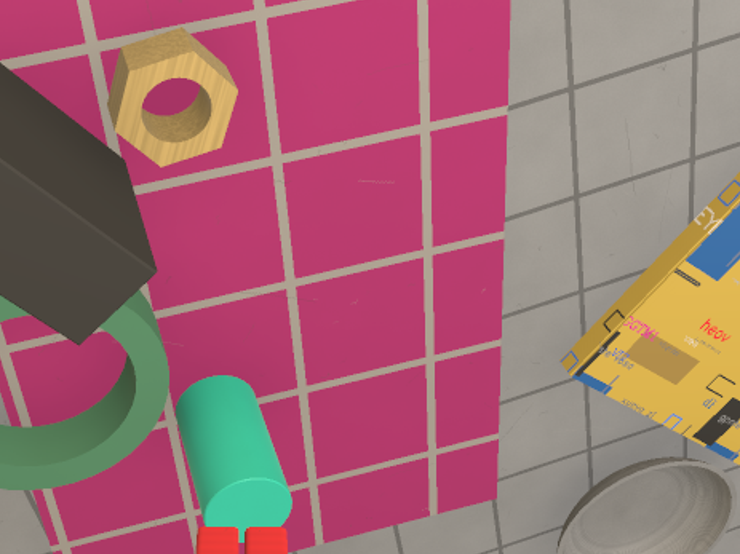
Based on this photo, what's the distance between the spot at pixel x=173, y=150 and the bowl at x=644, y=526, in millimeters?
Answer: It comes to 368mm.
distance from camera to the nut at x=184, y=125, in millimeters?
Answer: Maybe 409mm.
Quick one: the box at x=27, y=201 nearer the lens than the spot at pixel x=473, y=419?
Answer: yes
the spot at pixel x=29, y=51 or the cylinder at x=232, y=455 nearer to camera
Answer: The spot at pixel x=29, y=51, I think.
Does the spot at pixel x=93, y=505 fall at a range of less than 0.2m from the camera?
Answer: no
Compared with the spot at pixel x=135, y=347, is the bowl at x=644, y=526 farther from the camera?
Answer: yes
